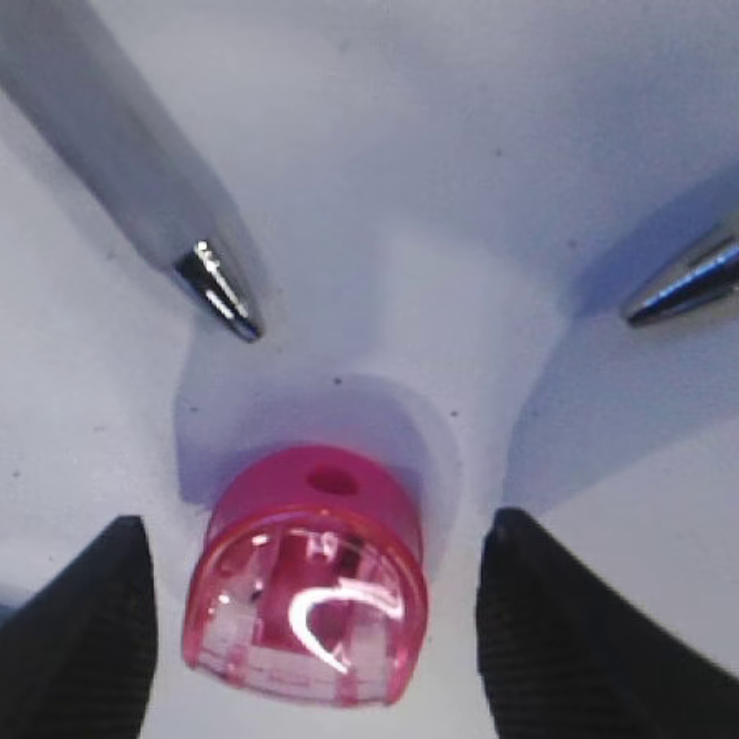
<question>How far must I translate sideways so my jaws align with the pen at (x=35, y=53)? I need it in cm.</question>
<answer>left by 3.3 centimeters</answer>
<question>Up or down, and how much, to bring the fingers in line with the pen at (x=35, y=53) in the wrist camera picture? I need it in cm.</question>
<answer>up by 6.7 centimeters</answer>
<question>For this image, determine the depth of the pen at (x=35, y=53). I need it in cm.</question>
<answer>9.9 centimeters</answer>
